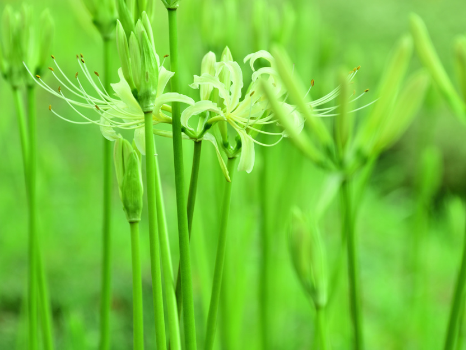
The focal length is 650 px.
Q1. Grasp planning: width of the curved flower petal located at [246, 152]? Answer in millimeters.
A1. 9

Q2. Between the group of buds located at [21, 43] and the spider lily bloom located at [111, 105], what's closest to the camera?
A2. spider lily bloom

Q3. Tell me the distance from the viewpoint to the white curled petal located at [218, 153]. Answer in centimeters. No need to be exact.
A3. 40

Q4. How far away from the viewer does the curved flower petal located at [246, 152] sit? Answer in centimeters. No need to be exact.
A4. 40

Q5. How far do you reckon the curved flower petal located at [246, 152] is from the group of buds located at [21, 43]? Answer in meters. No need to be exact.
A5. 0.22

